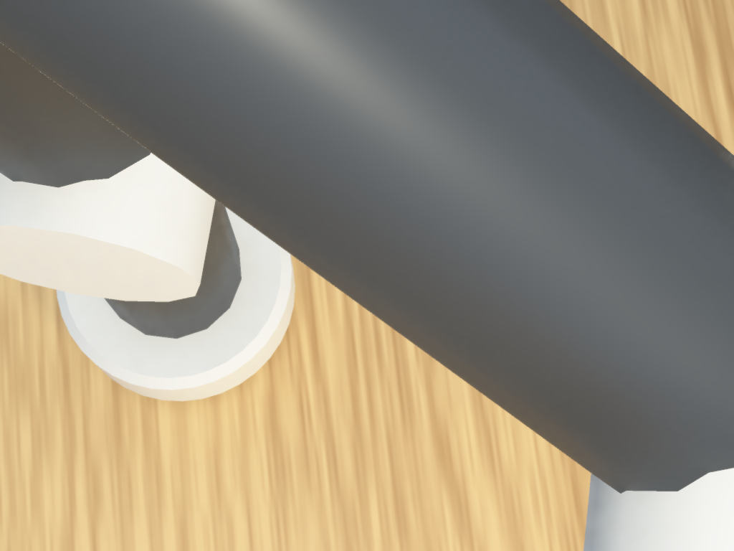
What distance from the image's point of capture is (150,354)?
1.680 ft

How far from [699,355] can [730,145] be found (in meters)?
0.406

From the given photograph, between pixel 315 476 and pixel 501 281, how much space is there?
365 mm

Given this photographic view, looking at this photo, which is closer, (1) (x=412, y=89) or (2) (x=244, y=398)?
(1) (x=412, y=89)

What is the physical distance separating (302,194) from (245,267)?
34.8 centimetres

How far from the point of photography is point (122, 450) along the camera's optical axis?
0.537 metres

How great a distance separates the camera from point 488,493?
53.3 centimetres

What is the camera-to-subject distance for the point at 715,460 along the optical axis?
19.8 cm

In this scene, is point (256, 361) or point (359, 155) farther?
point (256, 361)

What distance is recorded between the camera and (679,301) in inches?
7.30

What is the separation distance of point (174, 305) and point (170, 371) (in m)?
0.050

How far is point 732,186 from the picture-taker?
7.66 inches

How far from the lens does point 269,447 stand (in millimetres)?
538

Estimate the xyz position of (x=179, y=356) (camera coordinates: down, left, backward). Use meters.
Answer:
(0.032, 0.074, -0.512)

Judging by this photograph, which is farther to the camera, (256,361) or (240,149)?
(256,361)

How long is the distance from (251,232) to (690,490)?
34.2 cm

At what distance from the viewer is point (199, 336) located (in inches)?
20.24

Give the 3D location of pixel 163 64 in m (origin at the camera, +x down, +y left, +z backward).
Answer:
(-0.027, 0.026, -0.166)

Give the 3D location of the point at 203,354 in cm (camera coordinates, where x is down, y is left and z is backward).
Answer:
(3.1, 6.5, -51.2)

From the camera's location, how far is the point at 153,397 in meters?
0.538

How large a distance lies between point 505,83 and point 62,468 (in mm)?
403
